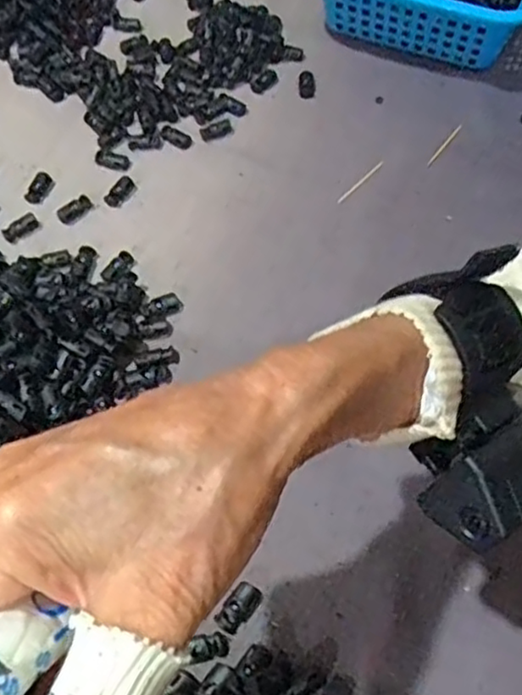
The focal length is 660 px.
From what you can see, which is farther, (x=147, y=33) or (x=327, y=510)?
(x=147, y=33)

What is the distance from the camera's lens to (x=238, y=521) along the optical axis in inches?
6.57

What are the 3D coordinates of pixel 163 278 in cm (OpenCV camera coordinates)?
(-7.3, -5.2, 49.8)

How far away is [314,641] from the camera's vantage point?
0.379 meters

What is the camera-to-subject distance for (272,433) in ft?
0.592

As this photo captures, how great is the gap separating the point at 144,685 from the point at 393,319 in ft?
0.434

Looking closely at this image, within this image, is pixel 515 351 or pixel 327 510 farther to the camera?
pixel 327 510

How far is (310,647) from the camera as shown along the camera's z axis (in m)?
0.377

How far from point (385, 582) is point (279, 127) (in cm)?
38.1

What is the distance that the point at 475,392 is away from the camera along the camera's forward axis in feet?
0.782

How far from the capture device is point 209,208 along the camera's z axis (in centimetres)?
52.6

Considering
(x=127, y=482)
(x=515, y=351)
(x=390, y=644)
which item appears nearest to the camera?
(x=127, y=482)

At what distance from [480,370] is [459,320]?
0.067 feet

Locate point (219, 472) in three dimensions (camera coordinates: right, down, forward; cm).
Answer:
(-1.0, 3.1, 16.6)

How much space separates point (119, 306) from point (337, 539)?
0.216m

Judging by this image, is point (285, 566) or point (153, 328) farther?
point (153, 328)

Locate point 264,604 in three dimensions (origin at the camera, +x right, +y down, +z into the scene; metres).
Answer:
(0.003, 0.147, 0.388)

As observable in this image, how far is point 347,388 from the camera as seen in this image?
19.5 centimetres

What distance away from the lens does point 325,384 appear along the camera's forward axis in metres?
0.191

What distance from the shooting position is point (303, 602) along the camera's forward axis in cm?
39.0

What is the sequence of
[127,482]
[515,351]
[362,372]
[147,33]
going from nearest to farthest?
[127,482], [362,372], [515,351], [147,33]

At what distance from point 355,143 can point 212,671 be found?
416mm
